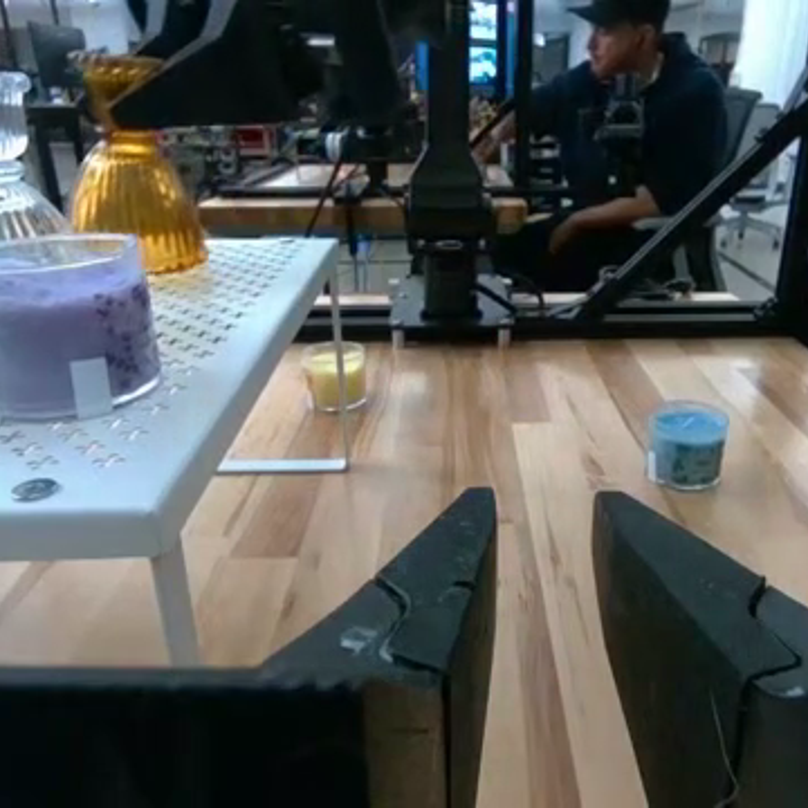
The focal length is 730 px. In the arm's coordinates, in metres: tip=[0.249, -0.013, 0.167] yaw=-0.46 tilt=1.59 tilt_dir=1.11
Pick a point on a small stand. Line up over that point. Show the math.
Small stand: at (245, 304)
Where the gripper would land: below the picture
Gap right in the picture: about -0.112 m
Gap up in the picture: about 0.211 m
Picture right, in the arm's axes = (cos(yaw), sin(yaw)) = (cos(-0.46), sin(-0.46)) = (0.896, -0.444)
Picture up, in the arm's axes = (-sin(yaw), cos(yaw)) = (0.444, 0.896)
Move = gap right * picture right + gap up * picture up = -0.112 * (0.896, -0.444) + 0.211 * (0.444, 0.896) = (-0.007, 0.239) m
Goal = tip + move = (0.249, -0.013) + (-0.007, 0.239) = (0.242, 0.226) m
Distance to move = sqrt((-0.007)^2 + 0.239^2) = 0.239 m
Already lined up (within 0.02 m)? 0.239 >= 0.02, so no
